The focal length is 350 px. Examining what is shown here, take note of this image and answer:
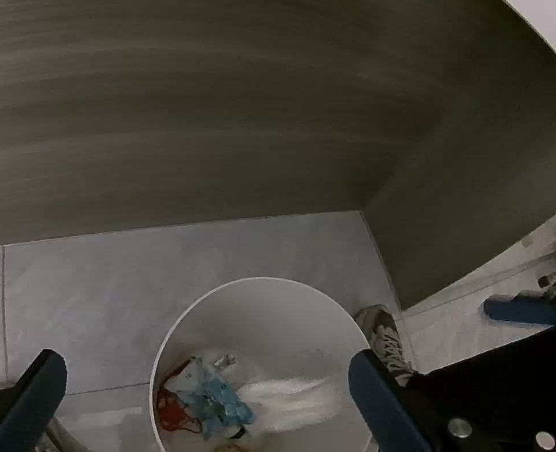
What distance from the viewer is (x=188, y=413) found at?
1.514 ft

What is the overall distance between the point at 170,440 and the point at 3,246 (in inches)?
18.04

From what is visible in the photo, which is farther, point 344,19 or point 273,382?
point 273,382

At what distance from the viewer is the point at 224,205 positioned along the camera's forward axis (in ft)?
2.145

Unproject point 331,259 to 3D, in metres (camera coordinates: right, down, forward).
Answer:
(0.116, 0.071, 0.756)

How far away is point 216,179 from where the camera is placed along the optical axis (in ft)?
1.871

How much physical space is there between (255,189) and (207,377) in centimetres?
33.4

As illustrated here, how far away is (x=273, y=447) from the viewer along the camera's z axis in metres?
0.456

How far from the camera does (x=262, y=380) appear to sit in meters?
0.533

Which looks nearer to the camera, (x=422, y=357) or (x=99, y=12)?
(x=99, y=12)

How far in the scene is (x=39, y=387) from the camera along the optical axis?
0.070 m

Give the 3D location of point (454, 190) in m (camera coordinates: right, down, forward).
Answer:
(0.341, -0.073, 0.616)

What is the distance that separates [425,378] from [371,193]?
1.423ft

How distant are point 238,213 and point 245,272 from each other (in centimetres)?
11.9

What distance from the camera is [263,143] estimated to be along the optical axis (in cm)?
52.9

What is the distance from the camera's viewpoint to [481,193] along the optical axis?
563 millimetres

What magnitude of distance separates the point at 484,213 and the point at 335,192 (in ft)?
1.030

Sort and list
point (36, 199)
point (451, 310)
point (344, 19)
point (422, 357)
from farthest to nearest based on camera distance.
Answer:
point (451, 310), point (422, 357), point (36, 199), point (344, 19)

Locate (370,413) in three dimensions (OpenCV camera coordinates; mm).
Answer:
(30, 55, 94)

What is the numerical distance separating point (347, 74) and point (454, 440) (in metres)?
0.464

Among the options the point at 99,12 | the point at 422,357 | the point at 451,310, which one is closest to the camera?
the point at 99,12

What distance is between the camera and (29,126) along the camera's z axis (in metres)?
0.336

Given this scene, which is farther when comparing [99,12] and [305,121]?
[305,121]
